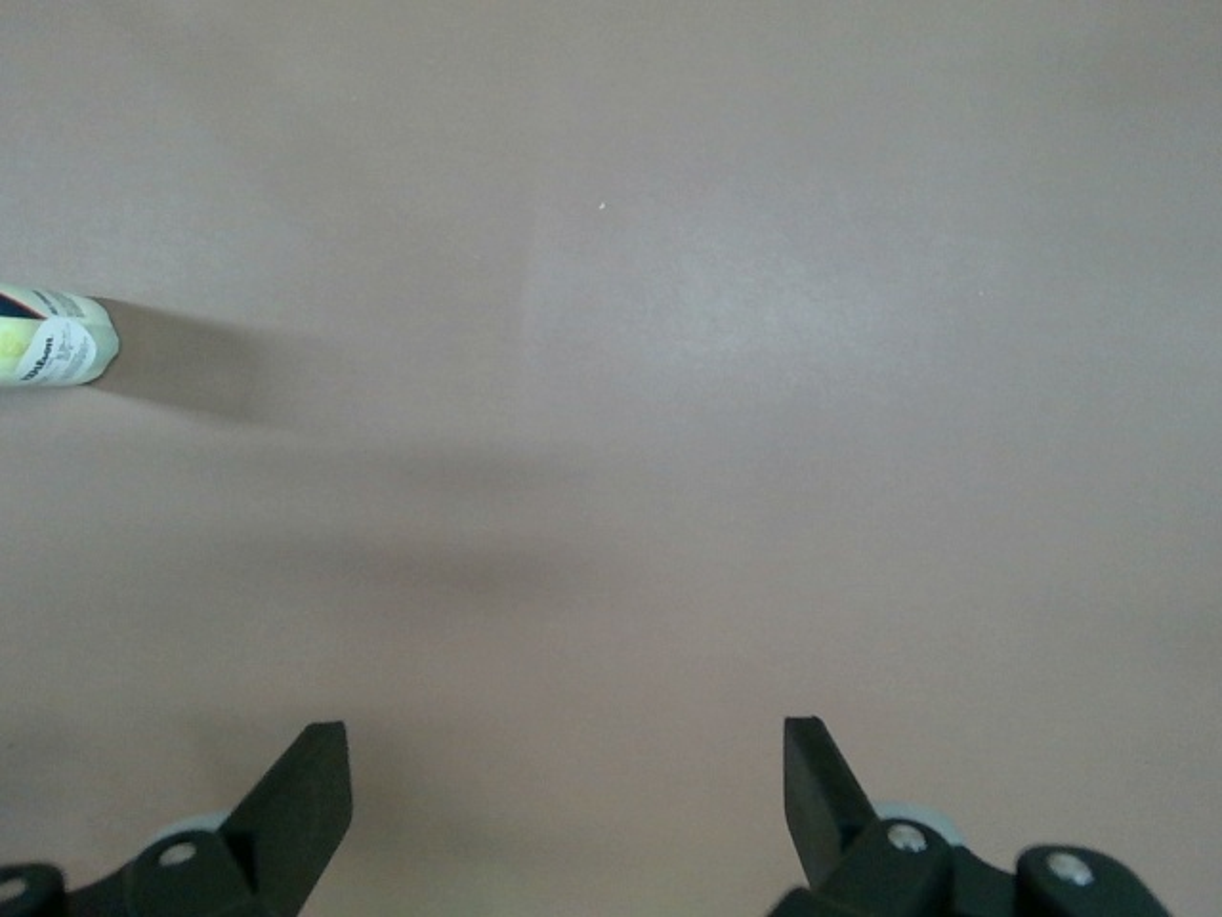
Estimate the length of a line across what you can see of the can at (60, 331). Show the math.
Actual span ≈ 6.8 cm
Edges: (60, 293), (60, 386)
Span in pixels = 386 - 293 = 93 px
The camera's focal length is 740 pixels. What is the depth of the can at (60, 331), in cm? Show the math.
Depth = focal length · actual span / span in pixels = 740 · 6.8 / 93 = 54.1 cm
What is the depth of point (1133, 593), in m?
0.629
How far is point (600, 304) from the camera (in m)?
0.596
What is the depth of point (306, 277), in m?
0.591
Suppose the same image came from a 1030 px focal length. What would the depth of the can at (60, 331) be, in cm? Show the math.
Depth = focal length · actual span / span in pixels = 1030 · 6.8 / 93 = 75.3 cm
